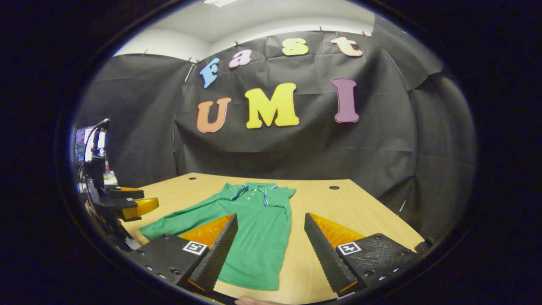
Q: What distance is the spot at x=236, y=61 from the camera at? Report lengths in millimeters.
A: around 901 millimetres
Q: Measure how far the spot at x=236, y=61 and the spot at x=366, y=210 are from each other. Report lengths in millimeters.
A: around 1452 millimetres
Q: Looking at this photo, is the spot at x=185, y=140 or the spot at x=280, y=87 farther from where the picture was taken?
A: the spot at x=185, y=140
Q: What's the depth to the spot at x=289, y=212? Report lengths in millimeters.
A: around 420 millimetres
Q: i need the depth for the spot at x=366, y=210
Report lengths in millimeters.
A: around 362 millimetres
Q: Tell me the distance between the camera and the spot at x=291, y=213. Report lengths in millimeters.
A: around 413 millimetres
